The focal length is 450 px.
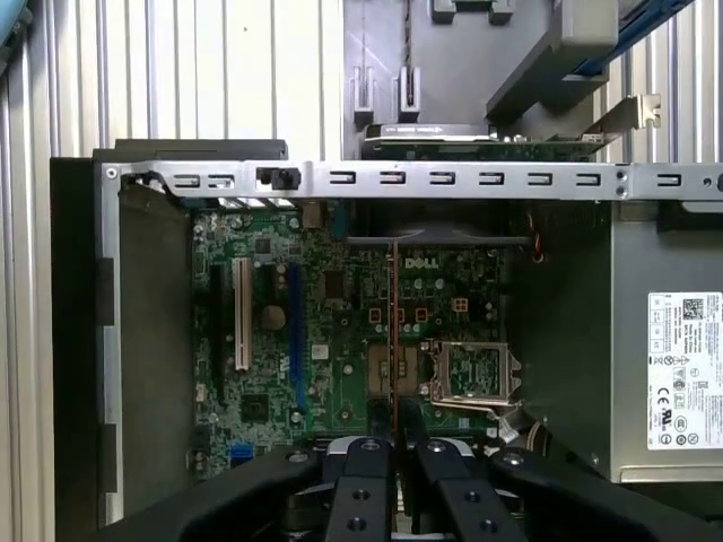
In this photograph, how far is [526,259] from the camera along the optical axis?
1.058ft

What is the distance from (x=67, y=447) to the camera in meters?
0.199

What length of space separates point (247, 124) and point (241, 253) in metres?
0.108

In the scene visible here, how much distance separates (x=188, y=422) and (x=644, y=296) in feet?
1.043

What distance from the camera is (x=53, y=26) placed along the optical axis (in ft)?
1.183

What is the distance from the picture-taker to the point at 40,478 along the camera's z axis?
360mm

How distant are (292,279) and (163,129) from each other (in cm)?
16.5

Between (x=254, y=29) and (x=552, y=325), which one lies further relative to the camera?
(x=254, y=29)

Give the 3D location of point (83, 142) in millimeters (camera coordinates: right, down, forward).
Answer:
(-229, -109, 362)

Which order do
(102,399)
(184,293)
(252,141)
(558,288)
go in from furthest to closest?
(184,293) > (558,288) > (252,141) > (102,399)

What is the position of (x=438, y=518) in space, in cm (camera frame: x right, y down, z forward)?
(1.6, 5.0, 9.2)

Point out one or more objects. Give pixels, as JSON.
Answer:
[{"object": "ram", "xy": [393, 326]}]

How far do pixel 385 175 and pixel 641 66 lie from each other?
314mm

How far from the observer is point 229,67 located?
36.5cm

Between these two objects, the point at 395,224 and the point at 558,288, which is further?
the point at 558,288

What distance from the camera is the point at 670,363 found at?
0.712 feet

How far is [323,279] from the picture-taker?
354mm

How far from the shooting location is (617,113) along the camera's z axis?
0.877 feet
